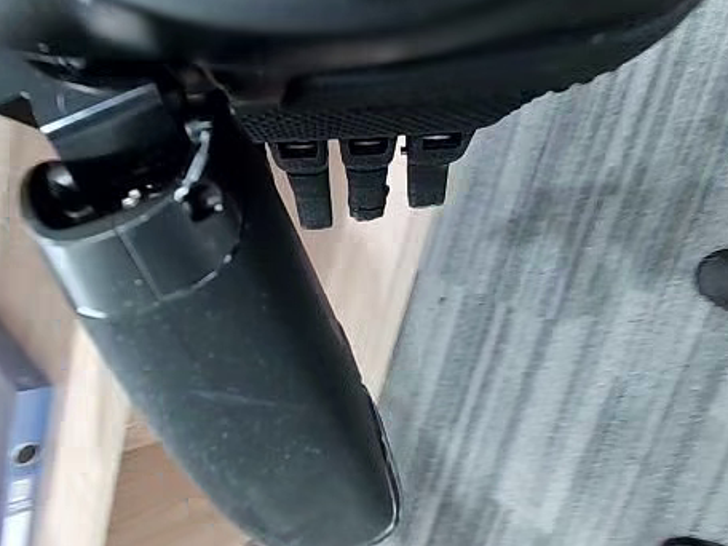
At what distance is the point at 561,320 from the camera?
64.8cm

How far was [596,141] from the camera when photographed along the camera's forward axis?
2.029 ft

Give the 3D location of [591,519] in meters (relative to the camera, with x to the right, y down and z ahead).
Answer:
(0.275, 0.302, 0.633)

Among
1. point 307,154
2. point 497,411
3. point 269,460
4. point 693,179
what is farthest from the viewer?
point 497,411

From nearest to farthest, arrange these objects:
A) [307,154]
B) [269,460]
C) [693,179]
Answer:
[269,460] < [307,154] < [693,179]

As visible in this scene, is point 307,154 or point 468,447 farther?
point 468,447

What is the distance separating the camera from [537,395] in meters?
0.668

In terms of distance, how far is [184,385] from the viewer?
0.212 ft

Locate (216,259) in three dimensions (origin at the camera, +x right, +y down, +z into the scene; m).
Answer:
(-0.019, -0.002, 0.060)

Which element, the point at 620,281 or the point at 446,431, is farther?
the point at 446,431

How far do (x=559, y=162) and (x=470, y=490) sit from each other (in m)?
0.475

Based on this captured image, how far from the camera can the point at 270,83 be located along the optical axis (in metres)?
0.059

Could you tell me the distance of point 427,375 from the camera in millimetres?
767

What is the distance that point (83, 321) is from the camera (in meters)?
0.060

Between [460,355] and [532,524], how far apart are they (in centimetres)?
23.3

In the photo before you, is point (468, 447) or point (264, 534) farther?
point (468, 447)

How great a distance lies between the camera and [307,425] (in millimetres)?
75

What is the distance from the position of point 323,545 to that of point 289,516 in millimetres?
11

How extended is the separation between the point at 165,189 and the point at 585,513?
0.720m

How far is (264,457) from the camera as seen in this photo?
0.074 m

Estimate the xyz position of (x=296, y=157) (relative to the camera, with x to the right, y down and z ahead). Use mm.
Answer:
(-16, -27, 110)

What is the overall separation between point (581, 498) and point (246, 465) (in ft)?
2.231
